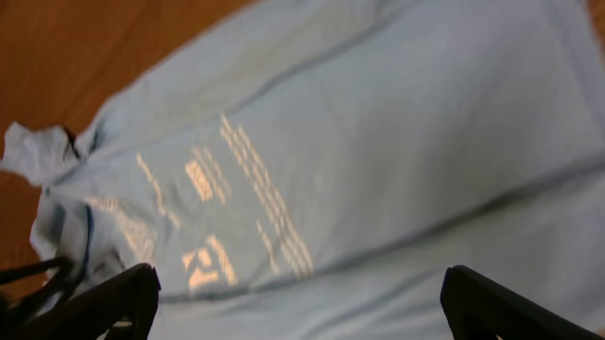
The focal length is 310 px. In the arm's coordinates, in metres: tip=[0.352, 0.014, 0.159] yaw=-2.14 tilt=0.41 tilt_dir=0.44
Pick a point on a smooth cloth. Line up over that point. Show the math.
Smooth cloth: pixel (379, 142)
Spot straight below the gripper: (373, 171)
Error right in the picture ~ 0.004 m
Error up in the picture ~ 0.024 m
Picture right, in the arm's axes = (cos(yaw), sin(yaw)) = (cos(-2.14), sin(-2.14)) = (-0.539, -0.842)
Picture up, in the arm's axes = (-sin(yaw), cos(yaw)) = (0.842, -0.539)
Move = error right * picture right + error up * picture up = 0.004 * (-0.539, -0.842) + 0.024 * (0.842, -0.539) = (0.018, -0.016) m
New position = tip + move = (0.352, 0.014) + (0.018, -0.016) = (0.370, -0.002) m
Distance to move = sqrt(0.018**2 + (-0.016)**2) = 0.024 m
Already lined up (within 0.02 m)? 0.024 >= 0.02, so no
